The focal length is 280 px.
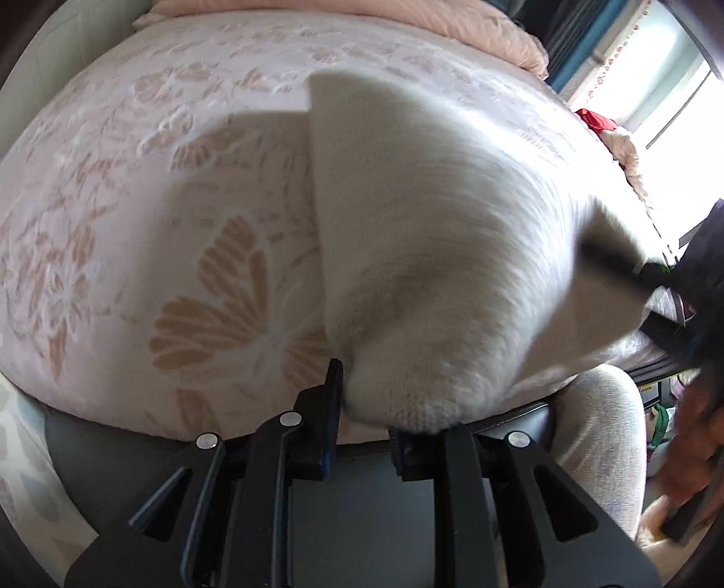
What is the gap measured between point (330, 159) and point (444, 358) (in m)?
0.110

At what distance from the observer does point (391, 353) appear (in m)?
0.087

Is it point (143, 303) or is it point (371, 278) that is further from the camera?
point (143, 303)

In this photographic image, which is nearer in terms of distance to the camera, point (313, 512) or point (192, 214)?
point (313, 512)

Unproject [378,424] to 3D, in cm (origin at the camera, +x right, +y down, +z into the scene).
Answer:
(0.6, 4.1, 8.2)

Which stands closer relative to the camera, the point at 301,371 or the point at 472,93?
the point at 301,371

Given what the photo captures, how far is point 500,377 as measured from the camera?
79 mm

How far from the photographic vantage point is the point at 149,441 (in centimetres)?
11.0

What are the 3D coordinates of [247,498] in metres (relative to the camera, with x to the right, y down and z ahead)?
(-0.024, 0.044, 0.044)

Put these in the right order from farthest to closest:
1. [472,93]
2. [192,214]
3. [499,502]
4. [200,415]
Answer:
1. [472,93]
2. [192,214]
3. [200,415]
4. [499,502]

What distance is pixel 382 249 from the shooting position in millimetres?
97

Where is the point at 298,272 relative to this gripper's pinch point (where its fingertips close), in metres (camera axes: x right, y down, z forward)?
(-0.036, -0.048, 0.031)

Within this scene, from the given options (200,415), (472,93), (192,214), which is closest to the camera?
(200,415)

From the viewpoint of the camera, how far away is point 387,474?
153mm

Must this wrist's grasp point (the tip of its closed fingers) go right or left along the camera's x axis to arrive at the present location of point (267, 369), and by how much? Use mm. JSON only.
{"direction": "left", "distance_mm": 50}

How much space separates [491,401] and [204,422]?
138mm

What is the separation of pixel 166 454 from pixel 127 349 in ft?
0.212

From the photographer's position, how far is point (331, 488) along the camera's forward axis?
14.0cm

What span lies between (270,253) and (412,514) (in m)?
0.194

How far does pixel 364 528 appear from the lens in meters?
0.128

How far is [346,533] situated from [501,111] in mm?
618

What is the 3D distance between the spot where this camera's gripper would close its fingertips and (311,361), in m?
0.032

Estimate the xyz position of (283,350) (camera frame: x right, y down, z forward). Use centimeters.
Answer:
(-4.2, 3.0, 14.6)

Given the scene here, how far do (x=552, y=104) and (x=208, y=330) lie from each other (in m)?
1.234

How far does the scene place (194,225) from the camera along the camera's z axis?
0.155m

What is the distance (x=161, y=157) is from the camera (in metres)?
0.169

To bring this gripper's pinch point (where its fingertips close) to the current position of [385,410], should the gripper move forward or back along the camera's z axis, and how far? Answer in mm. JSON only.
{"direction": "back", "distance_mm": 51}
